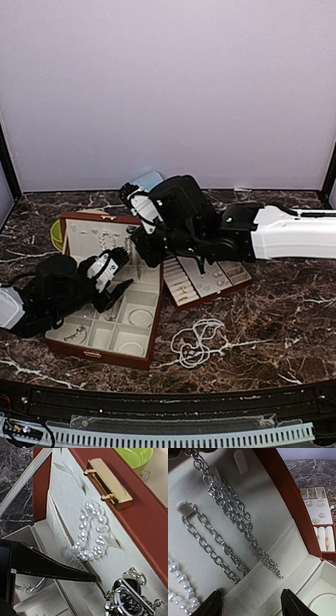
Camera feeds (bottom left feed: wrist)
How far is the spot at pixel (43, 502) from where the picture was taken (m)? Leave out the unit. 0.269
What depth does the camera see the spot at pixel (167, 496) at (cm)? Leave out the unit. 35.7
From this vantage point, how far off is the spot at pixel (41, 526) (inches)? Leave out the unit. 11.5
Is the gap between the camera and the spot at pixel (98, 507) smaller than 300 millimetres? yes
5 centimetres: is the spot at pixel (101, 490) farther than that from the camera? yes
